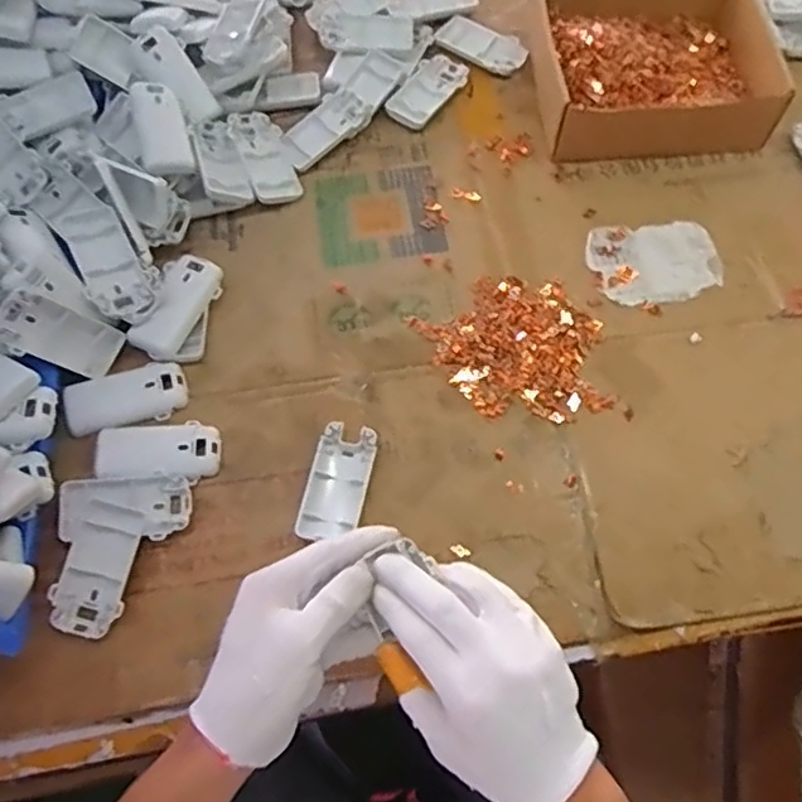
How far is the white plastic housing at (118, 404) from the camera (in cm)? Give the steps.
Edges: (64, 410), (187, 385)
Physical span ~ 10.4 cm
Apparent span = sqrt((187 - 64)**2 + (410 - 385)**2) = 126 px
Focal length ~ 720 px
Distance from the camera = focal length * physical span / apparent span = 720 * 10.4 / 126 = 59.4 cm
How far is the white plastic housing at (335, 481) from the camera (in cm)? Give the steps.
Edges: (342, 422), (311, 542)
Physical span ~ 9.7 cm
Apparent span = sqrt((342 - 311)**2 + (542 - 422)**2) = 124 px
Distance from the camera = focal length * physical span / apparent span = 720 * 9.7 / 124 = 56.3 cm
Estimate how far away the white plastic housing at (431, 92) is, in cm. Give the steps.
Edges: (454, 61), (395, 121)
Physical span ~ 8.5 cm
Apparent span = sqrt((454 - 395)**2 + (121 - 61)**2) = 84 px
Distance from the camera = focal length * physical span / apparent span = 720 * 8.5 / 84 = 72.9 cm
